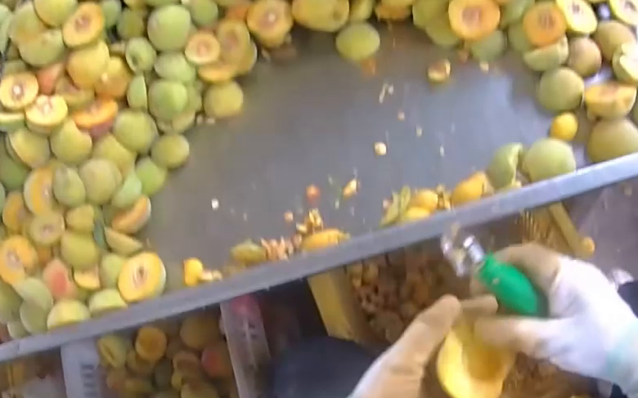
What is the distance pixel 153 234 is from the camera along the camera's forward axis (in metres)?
0.659

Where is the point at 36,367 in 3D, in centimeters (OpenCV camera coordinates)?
(-63.3, 35.2, 93.6)

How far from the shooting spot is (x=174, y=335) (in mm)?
824

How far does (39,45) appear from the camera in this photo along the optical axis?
0.570 m

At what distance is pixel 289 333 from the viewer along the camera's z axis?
884 millimetres

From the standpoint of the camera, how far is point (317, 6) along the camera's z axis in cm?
62.5

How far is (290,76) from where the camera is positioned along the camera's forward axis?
0.680 metres

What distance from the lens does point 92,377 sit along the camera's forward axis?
80.7cm

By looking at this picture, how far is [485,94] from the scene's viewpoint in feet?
1.859

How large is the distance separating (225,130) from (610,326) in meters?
0.552

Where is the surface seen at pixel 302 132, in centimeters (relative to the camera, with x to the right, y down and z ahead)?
(-2.1, -8.4, 63.3)

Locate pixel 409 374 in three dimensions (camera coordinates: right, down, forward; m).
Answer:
(0.061, 0.121, 0.327)

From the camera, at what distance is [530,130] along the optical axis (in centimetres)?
53.3
